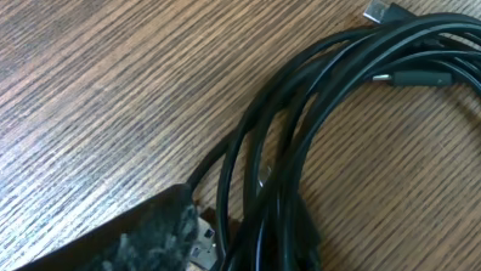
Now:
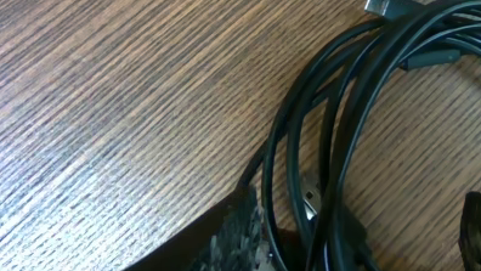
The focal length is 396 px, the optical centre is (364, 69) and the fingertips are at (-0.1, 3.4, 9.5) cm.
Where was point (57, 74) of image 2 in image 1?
[80, 104]
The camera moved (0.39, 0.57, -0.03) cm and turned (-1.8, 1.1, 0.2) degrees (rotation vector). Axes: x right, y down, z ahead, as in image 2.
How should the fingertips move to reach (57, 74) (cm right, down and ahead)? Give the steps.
In image 1: (80, 104)
Lens distortion: small
Corrected for the turn = (80, 104) rotated by (1.8, -1.1, -0.2) degrees = (69, 93)
Disparity in y = 93 - 74 = 19 px
Pixels from centre = 93 - 69 = 24 px
Depth = (focal length * move down - pixels from centre * move ahead) / disparity = (396 * 0.57 - 24 * (-0.03)) / 19 = (225.72 - (-0.72)) / 19 = 226.44 / 19 = 11.9 cm
Right of the camera ≈ -9.4 cm
Down from the camera ≈ 0.2 cm
From the fingertips = (right, down, depth) - fingertips = (-9.4, 0.2, 11.9) - (-0.1, 3.4, 9.5) = (-9.3, -3.2, 2.4) cm
Between the fingers? no
